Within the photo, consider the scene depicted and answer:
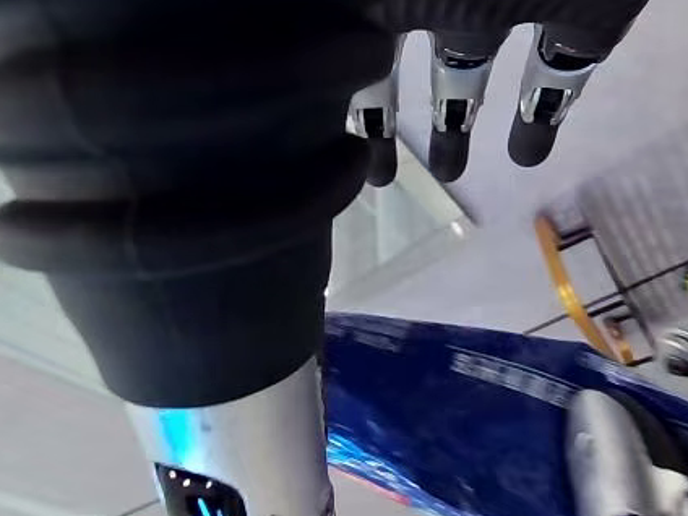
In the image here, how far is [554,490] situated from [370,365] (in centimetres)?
6.5

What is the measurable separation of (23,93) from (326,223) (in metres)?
0.035

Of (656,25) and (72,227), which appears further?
(656,25)

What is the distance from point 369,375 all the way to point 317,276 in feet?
0.321

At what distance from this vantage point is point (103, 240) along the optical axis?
0.179 feet

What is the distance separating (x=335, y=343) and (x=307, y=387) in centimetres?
9.5

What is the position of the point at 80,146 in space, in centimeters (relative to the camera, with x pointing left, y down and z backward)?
(2.6, -1.1, -5.0)

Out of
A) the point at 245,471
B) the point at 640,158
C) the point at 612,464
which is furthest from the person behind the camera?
the point at 640,158

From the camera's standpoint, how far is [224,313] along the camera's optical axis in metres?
0.062

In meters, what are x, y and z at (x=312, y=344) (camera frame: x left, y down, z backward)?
(0.005, 0.013, -0.074)

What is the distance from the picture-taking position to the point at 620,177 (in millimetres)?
474

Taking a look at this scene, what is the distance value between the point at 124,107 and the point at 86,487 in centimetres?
115.2

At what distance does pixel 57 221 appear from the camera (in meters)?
0.055

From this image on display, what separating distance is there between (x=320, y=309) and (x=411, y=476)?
91mm

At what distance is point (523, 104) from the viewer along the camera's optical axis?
0.160m

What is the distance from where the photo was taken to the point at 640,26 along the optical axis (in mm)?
373

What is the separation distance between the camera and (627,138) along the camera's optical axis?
442mm

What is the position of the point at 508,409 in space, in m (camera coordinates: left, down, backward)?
(-0.048, 0.044, -0.138)

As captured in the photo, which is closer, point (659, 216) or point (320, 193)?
point (320, 193)

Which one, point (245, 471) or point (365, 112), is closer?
point (245, 471)

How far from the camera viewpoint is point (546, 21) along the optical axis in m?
0.080

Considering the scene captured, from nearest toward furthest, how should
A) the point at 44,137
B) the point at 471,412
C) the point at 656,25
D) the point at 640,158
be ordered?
the point at 44,137
the point at 471,412
the point at 656,25
the point at 640,158

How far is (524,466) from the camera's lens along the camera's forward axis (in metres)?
0.129
